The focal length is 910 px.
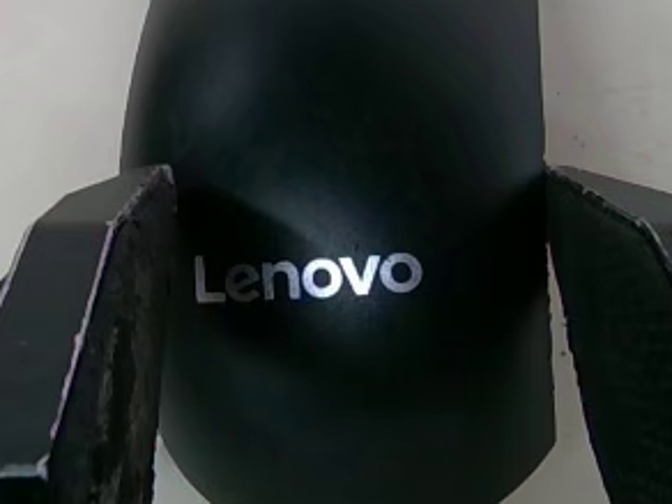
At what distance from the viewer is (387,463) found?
100 millimetres

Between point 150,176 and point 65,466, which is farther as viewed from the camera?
point 150,176

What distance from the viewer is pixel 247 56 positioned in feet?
0.340

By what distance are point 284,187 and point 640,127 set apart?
0.069m

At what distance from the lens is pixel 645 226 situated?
7.9 cm

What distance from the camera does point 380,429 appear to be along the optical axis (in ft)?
0.322

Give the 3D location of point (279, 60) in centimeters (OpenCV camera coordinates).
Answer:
(-0.6, -2.2, 10.2)

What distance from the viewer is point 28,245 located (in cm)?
7.4

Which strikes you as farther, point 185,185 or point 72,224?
point 185,185

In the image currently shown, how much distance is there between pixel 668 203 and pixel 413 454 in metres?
0.037

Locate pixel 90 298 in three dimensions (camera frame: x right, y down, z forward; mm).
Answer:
(-18, 3, 67)

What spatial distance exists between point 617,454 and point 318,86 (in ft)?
0.156

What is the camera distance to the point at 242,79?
0.338ft

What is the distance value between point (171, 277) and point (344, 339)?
0.067 feet

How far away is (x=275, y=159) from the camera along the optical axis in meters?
0.099

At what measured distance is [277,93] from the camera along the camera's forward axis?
0.101 m

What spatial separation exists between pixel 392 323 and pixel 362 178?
15 mm

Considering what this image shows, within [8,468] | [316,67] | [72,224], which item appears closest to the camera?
[8,468]

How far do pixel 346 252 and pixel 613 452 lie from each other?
3.1 cm

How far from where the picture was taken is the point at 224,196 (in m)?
0.099

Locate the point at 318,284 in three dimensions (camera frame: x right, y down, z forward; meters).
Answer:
(-0.002, 0.003, 0.096)

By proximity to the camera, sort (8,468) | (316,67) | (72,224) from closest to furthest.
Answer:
(8,468), (72,224), (316,67)

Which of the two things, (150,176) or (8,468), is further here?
(150,176)
